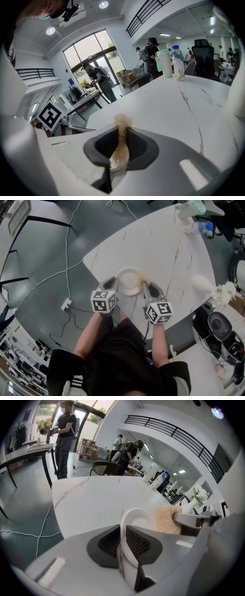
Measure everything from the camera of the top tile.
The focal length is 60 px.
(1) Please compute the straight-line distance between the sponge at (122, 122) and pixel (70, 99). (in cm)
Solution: 453 cm
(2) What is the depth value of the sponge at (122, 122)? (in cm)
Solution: 10 cm
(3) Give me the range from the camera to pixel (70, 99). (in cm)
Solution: 301 cm
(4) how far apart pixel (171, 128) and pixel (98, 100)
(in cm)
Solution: 337 cm
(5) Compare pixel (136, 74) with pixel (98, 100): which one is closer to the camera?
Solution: pixel (98, 100)
